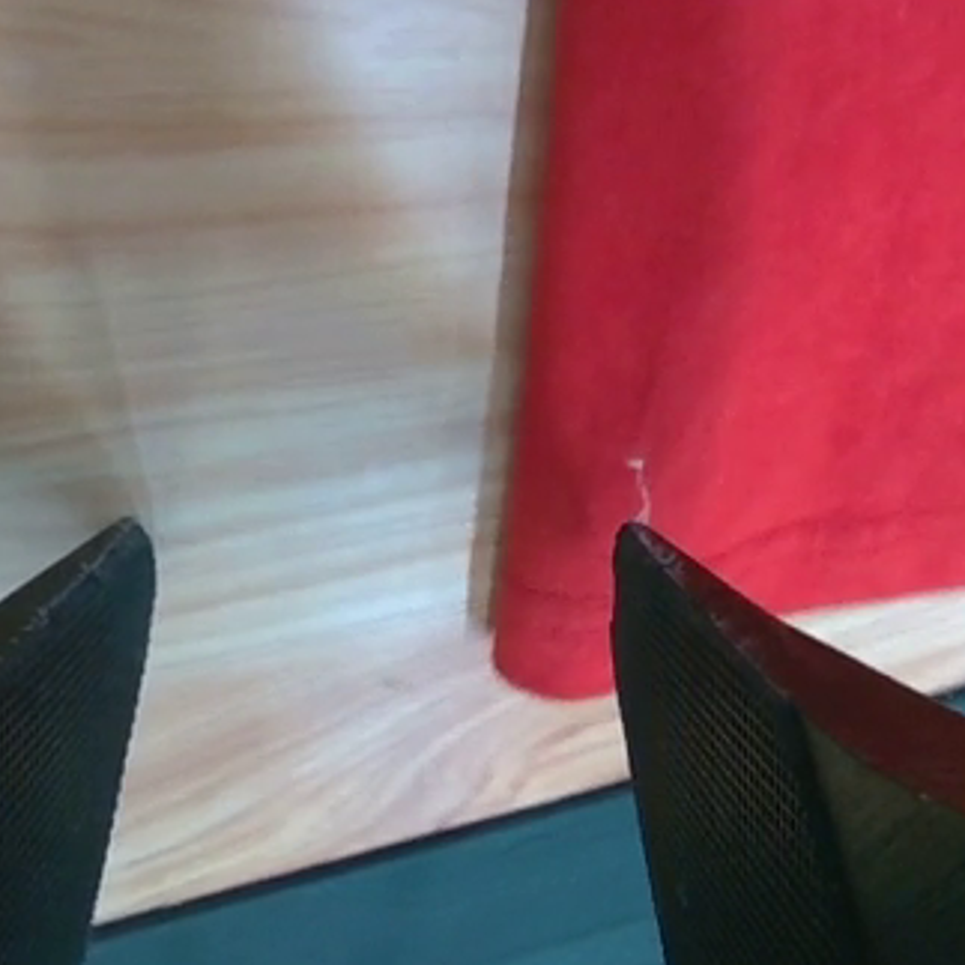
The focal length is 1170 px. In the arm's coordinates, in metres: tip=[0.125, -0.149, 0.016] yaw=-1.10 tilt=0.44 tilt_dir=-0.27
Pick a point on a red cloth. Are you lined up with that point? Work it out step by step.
Red cloth: pixel (933, 255)
Spot straight below the gripper: (351, 505)
Gap right in the picture ≈ 0.084 m
Gap up in the picture ≈ 0.029 m
Picture right, in the arm's axes = (cos(yaw), sin(yaw)) = (cos(-1.10), sin(-1.10)) = (0.454, -0.891)
Picture up, in the arm's axes = (-sin(yaw), cos(yaw)) = (0.891, 0.454)
Move = gap right * picture right + gap up * picture up = 0.084 * (0.454, -0.891) + 0.029 * (0.891, 0.454) = (0.064, -0.062) m
Goal = tip + move = (0.125, -0.149) + (0.064, -0.062) = (0.189, -0.211) m
Length of the move = sqrt(0.064^2 + (-0.062)^2) = 0.089 m
Lined up (within 0.02 m)? 0.089 >= 0.02, so no
